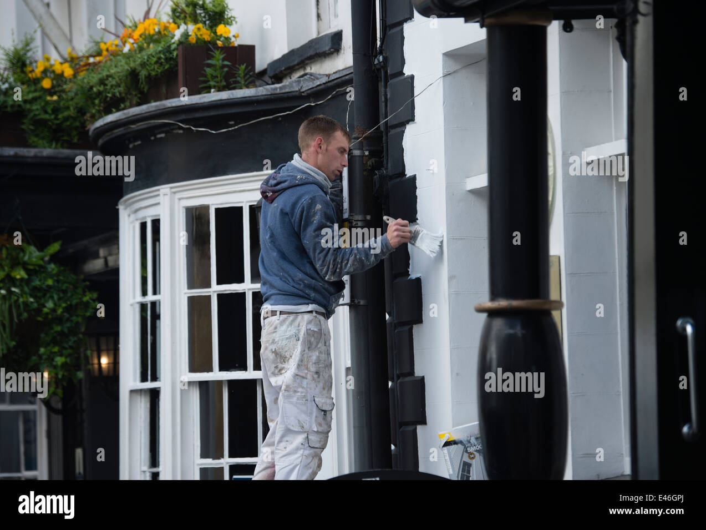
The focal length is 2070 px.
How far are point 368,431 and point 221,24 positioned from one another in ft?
14.5

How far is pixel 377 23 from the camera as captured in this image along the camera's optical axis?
1225 centimetres

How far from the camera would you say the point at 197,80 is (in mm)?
14858

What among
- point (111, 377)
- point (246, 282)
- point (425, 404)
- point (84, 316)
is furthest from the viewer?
point (111, 377)

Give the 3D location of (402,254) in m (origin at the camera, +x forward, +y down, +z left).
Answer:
(11.67, -0.06, -0.28)

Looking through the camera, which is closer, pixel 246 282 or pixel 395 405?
pixel 395 405

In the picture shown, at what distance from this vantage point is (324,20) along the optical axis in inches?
561

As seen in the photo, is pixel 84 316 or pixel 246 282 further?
pixel 84 316

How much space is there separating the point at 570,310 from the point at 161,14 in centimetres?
886

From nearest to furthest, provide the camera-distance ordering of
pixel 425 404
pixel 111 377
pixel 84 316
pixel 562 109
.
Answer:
pixel 562 109, pixel 425 404, pixel 84 316, pixel 111 377

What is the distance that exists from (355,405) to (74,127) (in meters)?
6.51

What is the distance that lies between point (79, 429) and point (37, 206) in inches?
209

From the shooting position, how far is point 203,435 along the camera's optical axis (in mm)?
14851

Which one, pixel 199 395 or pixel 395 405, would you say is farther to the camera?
pixel 199 395

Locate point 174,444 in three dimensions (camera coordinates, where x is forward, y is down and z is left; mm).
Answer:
(14788, 1287, 1279)

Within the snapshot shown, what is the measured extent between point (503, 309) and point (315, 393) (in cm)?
407

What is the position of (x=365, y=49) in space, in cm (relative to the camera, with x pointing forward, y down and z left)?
(1218, -127, -8)

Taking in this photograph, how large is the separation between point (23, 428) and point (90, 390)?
205cm

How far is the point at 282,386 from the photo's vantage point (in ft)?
32.2

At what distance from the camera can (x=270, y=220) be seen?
1018cm

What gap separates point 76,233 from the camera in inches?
827

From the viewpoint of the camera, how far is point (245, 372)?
47.4 ft

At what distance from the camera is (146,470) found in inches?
618
